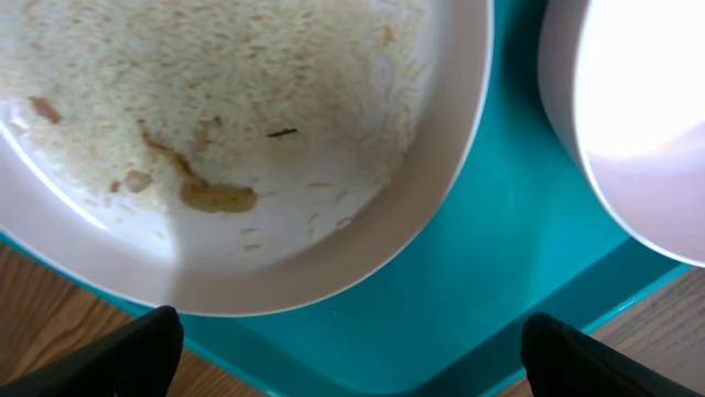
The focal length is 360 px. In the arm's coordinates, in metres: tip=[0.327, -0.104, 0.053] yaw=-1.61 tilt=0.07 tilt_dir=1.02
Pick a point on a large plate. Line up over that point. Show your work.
Large plate: at (366, 213)
Going straight down, the gripper lands at: (359, 227)
Error right in the image ≈ 0.003 m
Error up in the image ≈ 0.005 m
Image right, in the arm's axes = (cos(yaw), sin(yaw)) = (cos(-1.61), sin(-1.61)) = (-0.039, -0.999)
Image up, in the arm's axes = (-sin(yaw), cos(yaw)) = (0.999, -0.039)
Move = error right · image right + error up · image up = 0.003 · (-0.039, -0.999) + 0.005 · (0.999, -0.039) = (0.005, -0.003) m
Goal = tip + move = (0.327, -0.104) + (0.005, -0.003) = (0.332, -0.107) m
Distance to move = √(0.005² + (-0.003)²) = 0.006 m
Lined up already (within 0.02 m)? 0.006 < 0.02, so yes
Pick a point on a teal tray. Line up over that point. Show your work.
Teal tray: at (463, 298)
Going straight down, the gripper lands at: (359, 227)
Error right in the image ≈ 0.049 m
Error up in the image ≈ -0.040 m
Image right, in the arm's axes = (cos(yaw), sin(yaw)) = (cos(-1.61), sin(-1.61)) = (-0.039, -0.999)
Image up, in the arm's axes = (-sin(yaw), cos(yaw)) = (0.999, -0.039)
Move = error right · image right + error up · image up = 0.049 · (-0.039, -0.999) + (-0.040) · (0.999, -0.039) = (-0.042, -0.047) m
Goal = tip + move = (0.327, -0.104) + (-0.042, -0.047) = (0.285, -0.151) m
Distance to move = √((-0.042)² + (-0.047)²) = 0.063 m
Lined up already (within 0.02 m)? 0.063 ≥ 0.02, so no
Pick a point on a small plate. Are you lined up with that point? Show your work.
Small plate: at (650, 121)
Going straight down, the gripper lands at: (359, 227)
Error right in the image ≈ 0.104 m
Error up in the image ≈ 0.044 m
Image right, in the arm's axes = (cos(yaw), sin(yaw)) = (cos(-1.61), sin(-1.61)) = (-0.039, -0.999)
Image up, in the arm's axes = (-sin(yaw), cos(yaw)) = (0.999, -0.039)
Move = error right · image right + error up · image up = 0.104 · (-0.039, -0.999) + 0.044 · (0.999, -0.039) = (0.040, -0.106) m
Goal = tip + move = (0.327, -0.104) + (0.040, -0.106) = (0.367, -0.210) m
Distance to move = √(0.040² + (-0.106)²) = 0.113 m
Lined up (within 0.02 m)? 0.113 ≥ 0.02, so no
